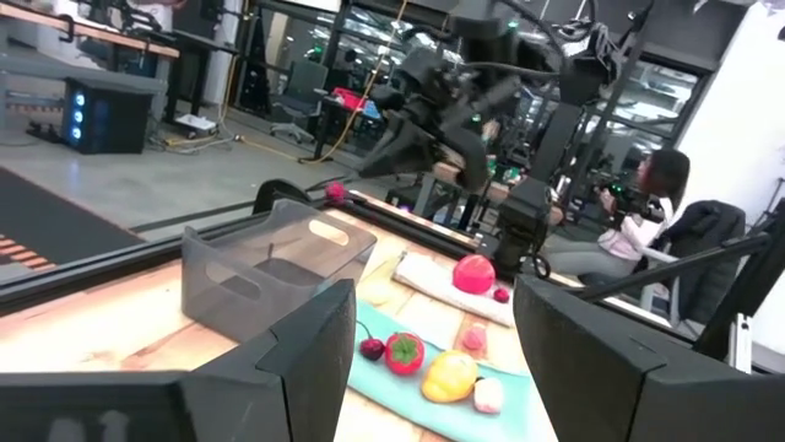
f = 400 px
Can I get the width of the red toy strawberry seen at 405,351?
approx. 3.6 centimetres
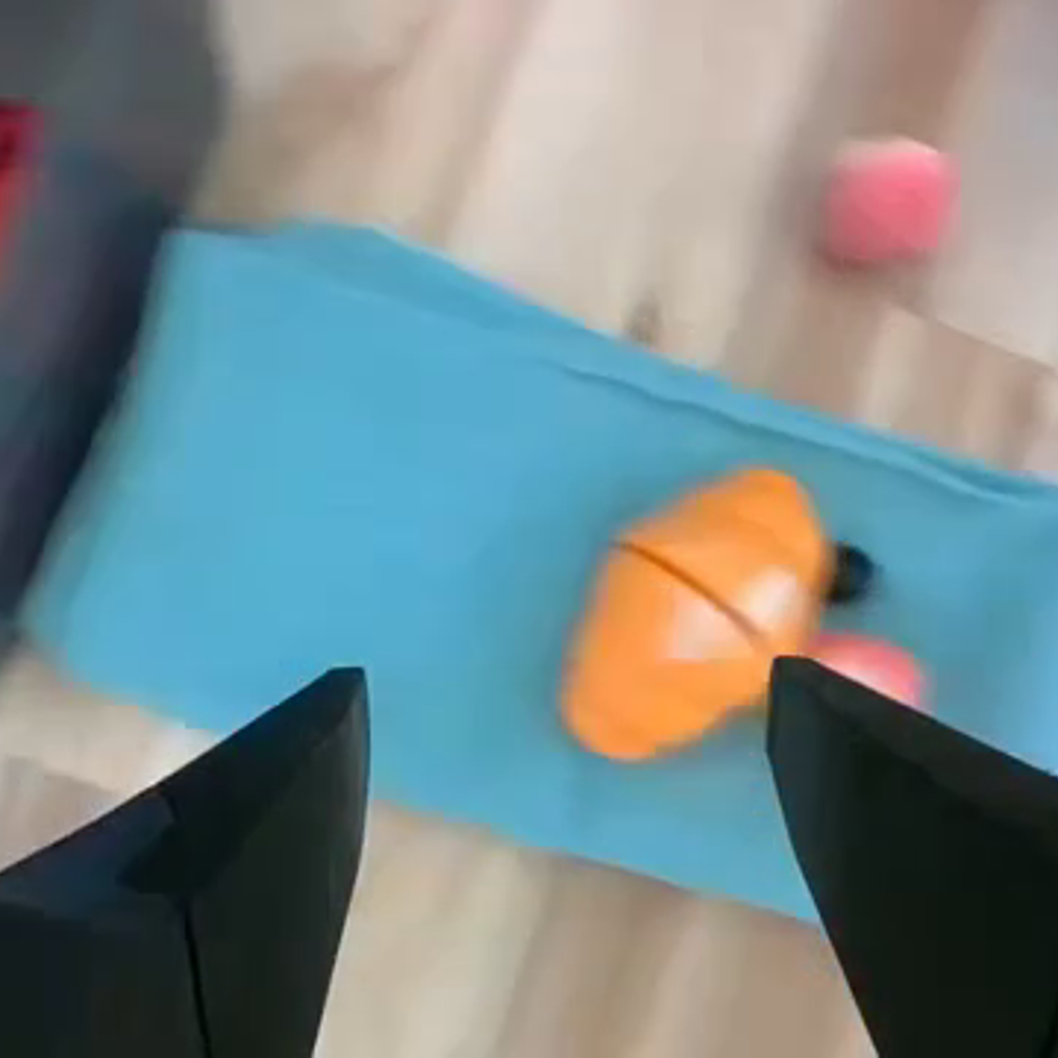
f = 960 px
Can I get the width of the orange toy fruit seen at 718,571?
approx. 4.4 centimetres
